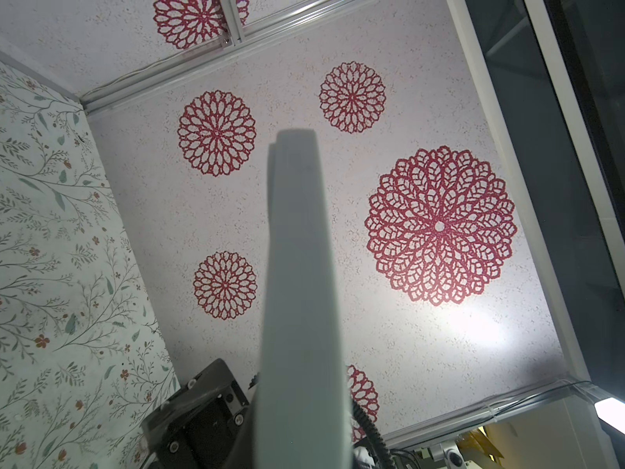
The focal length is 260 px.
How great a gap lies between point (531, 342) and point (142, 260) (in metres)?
1.037

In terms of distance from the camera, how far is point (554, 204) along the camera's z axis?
2.245 metres

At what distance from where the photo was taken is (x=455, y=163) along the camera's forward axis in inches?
27.76

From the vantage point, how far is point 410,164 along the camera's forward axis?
0.699 m

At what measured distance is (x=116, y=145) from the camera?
65.7cm

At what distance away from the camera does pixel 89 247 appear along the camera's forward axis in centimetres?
47.4

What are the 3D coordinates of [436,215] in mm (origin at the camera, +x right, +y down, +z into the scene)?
(315, -45, 706)

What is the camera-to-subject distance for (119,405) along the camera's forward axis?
433 millimetres

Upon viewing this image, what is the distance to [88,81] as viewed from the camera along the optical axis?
587mm

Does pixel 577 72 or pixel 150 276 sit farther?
pixel 577 72

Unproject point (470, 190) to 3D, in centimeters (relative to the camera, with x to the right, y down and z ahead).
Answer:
(40.0, -10.7, 70.9)

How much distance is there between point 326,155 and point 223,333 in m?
0.517

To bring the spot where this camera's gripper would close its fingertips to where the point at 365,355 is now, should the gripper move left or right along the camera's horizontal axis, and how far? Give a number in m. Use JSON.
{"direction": "right", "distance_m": 0.144}

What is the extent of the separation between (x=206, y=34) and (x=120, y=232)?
48.7 centimetres

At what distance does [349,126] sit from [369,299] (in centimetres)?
42.3

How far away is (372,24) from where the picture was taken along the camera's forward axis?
0.685 m

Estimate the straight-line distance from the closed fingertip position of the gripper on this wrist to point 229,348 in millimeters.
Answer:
674

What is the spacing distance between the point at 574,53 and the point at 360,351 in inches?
76.05

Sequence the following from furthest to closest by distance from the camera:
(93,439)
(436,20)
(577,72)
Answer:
(577,72) → (436,20) → (93,439)

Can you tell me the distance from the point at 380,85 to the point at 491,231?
45.4cm

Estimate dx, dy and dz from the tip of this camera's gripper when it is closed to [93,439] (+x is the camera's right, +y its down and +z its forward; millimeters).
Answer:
(-320, 239, 275)

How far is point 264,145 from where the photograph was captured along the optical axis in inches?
26.75

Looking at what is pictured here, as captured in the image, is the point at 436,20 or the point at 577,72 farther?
the point at 577,72

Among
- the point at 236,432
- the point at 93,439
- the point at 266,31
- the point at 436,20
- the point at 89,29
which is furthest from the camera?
the point at 436,20

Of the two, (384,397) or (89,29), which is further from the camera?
(384,397)

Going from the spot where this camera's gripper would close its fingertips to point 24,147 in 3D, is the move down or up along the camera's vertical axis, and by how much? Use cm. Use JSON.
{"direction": "up", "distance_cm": 18.9}

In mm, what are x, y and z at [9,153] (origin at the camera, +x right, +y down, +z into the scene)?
(-481, -120, 375)
